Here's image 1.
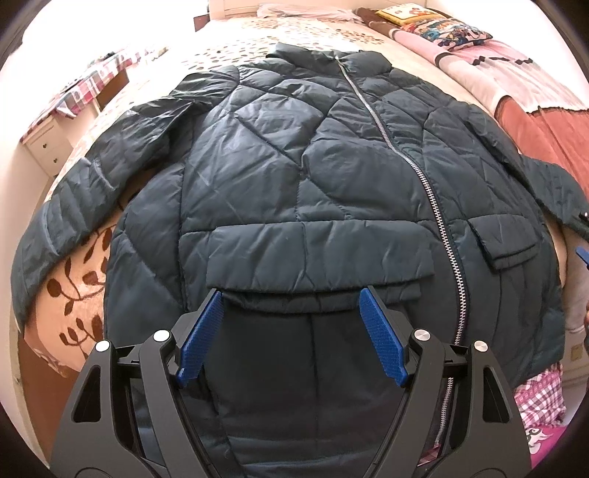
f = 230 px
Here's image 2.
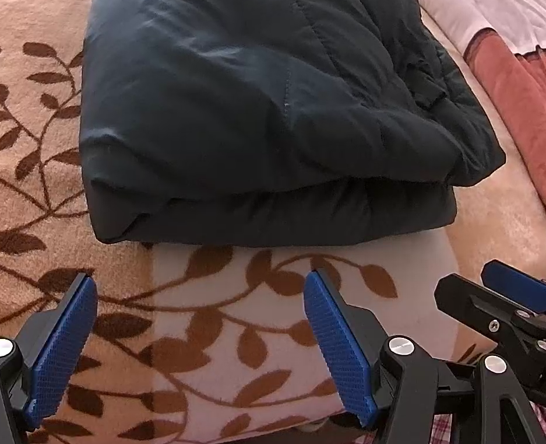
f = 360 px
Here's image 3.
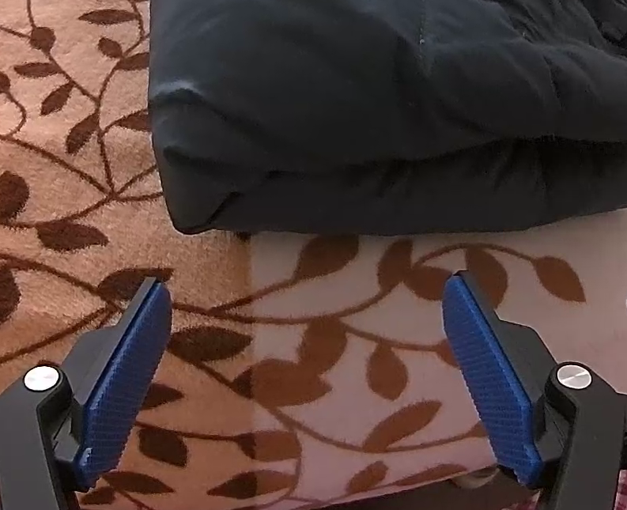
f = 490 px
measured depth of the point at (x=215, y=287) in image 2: 7.4 in.
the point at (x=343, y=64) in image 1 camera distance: 12.7 in.
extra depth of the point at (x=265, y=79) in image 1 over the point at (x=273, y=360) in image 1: 6.1 in.
